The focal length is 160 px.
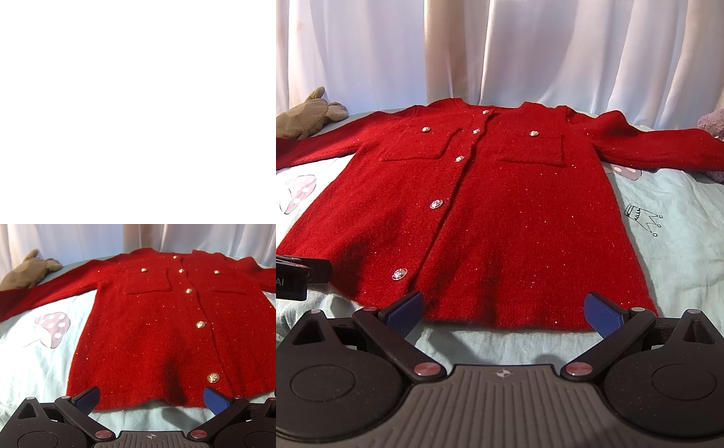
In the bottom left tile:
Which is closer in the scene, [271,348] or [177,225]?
[271,348]

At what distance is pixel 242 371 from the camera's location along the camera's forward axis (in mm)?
195

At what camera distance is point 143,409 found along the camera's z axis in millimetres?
180

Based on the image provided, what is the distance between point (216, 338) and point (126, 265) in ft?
1.13

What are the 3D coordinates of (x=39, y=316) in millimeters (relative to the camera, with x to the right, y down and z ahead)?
(-256, -55, 361)

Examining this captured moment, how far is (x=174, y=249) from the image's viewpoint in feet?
1.91

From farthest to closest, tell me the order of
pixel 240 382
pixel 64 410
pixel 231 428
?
pixel 240 382 → pixel 64 410 → pixel 231 428

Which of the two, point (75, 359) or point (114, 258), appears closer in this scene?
point (75, 359)

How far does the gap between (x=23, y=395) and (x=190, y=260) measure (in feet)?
1.88

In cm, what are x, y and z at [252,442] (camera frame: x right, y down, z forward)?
(4.5, 4.2, 4.1)

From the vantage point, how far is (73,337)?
29.3 cm

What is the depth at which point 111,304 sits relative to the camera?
0.32 metres

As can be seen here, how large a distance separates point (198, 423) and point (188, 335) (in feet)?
0.45

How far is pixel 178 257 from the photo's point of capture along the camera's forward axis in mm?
477

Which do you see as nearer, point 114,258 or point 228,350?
point 228,350

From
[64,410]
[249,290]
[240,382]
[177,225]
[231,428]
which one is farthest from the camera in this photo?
[177,225]

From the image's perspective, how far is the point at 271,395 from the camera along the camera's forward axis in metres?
0.17

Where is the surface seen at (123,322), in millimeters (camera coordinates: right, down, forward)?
(-24, -24, 278)

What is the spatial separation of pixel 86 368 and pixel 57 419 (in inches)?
5.29

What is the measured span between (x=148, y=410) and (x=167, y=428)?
32 mm

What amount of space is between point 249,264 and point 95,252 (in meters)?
0.58

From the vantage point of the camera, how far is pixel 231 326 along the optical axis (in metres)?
0.26

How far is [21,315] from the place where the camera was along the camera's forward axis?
38.5 cm
